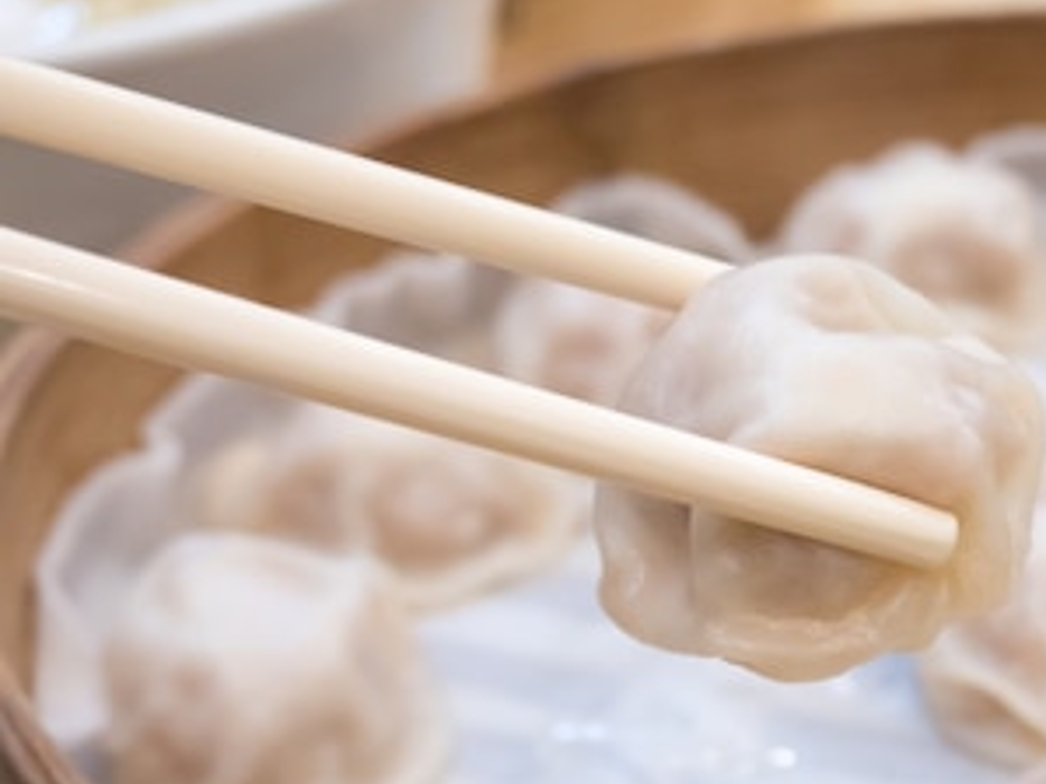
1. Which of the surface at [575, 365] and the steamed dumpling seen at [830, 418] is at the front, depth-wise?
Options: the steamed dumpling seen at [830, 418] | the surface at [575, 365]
the steamed dumpling seen at [830, 418]
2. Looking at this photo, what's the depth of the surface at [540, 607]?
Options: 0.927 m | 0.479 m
0.479 m
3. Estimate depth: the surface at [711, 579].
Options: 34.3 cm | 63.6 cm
34.3 cm
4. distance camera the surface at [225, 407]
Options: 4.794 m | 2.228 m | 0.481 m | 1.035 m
0.481 m
